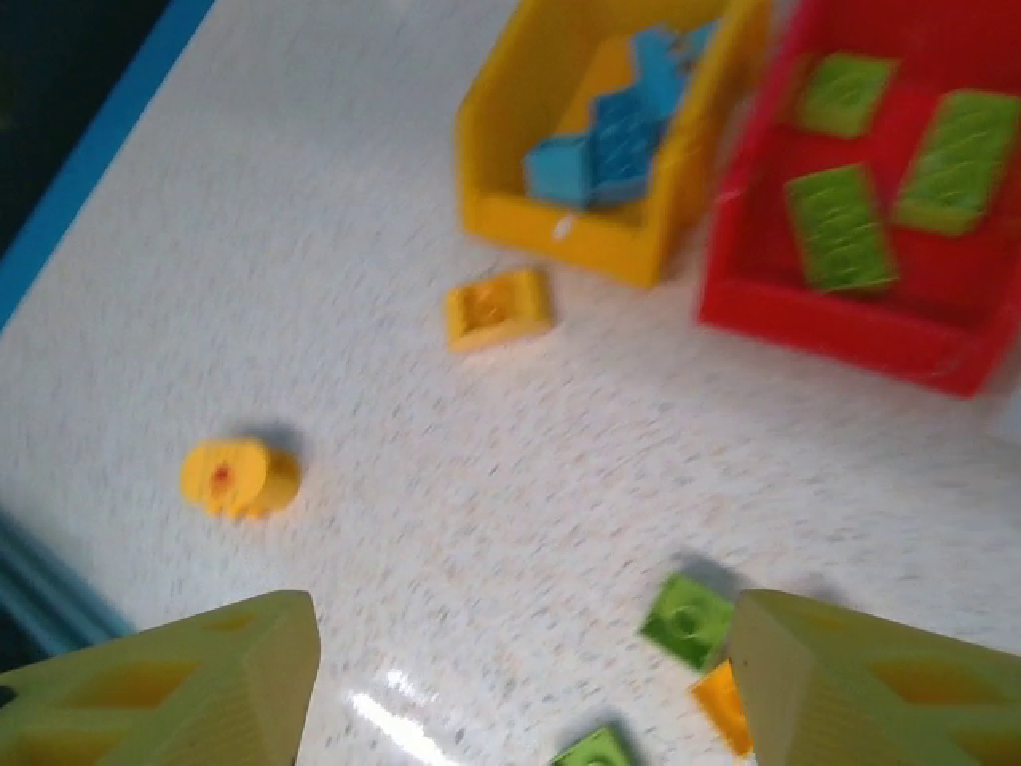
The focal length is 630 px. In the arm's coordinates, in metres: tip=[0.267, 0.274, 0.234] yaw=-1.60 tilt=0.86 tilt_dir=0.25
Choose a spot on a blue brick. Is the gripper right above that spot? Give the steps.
Blue brick: at (559, 166)
Spot straight below the gripper: (664, 621)
Offset right in the picture ≈ -0.032 m
Offset up in the picture ≈ 0.235 m
Picture right, in the arm's axes = (cos(yaw), sin(yaw)) = (cos(-1.60), sin(-1.60)) = (-0.029, -1.000)
Picture up, in the arm's axes = (-sin(yaw), cos(yaw)) = (1.000, -0.029)
Move = offset right * picture right + offset up * picture up = -0.032 * (-0.029, -1.000) + 0.235 * (1.000, -0.029) = (0.236, 0.025) m
Goal = tip + move = (0.267, 0.274) + (0.236, 0.025) = (0.503, 0.299) m
Length of the move = sqrt(0.236^2 + 0.025^2) = 0.237 m
Lined up (within 0.02 m)? 0.237 >= 0.02, so no
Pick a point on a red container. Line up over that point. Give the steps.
Red container: at (942, 327)
Spot straight below the gripper: (664, 621)
Offset right in the picture ≈ 0.123 m
Offset up in the picture ≈ 0.109 m
Picture right, in the arm's axes = (cos(yaw), sin(yaw)) = (cos(-1.60), sin(-1.60)) = (-0.029, -1.000)
Picture up, in the arm's axes = (-sin(yaw), cos(yaw)) = (1.000, -0.029)
Move = offset right * picture right + offset up * picture up = 0.123 * (-0.029, -1.000) + 0.109 * (1.000, -0.029) = (0.105, -0.126) m
Goal = tip + move = (0.267, 0.274) + (0.105, -0.126) = (0.372, 0.148) m
Length of the move = sqrt(0.105^2 + (-0.126)^2) = 0.164 m
Lined up to begin with (within 0.02 m)? 0.164 >= 0.02, so no
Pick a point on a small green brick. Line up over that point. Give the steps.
Small green brick: at (959, 166)
Spot straight below the gripper: (664, 621)
Offset right in the picture ≈ 0.153 m
Offset up in the picture ≈ 0.194 m
Picture right, in the arm's axes = (cos(yaw), sin(yaw)) = (cos(-1.60), sin(-1.60)) = (-0.029, -1.000)
Picture up, in the arm's axes = (-sin(yaw), cos(yaw)) = (1.000, -0.029)
Move = offset right * picture right + offset up * picture up = 0.153 * (-0.029, -1.000) + 0.194 * (1.000, -0.029) = (0.190, -0.159) m
Goal = tip + move = (0.267, 0.274) + (0.190, -0.159) = (0.457, 0.115) m
Length of the move = sqrt(0.190^2 + (-0.159)^2) = 0.248 m
Lined up to begin with (within 0.02 m)? 0.248 >= 0.02, so no
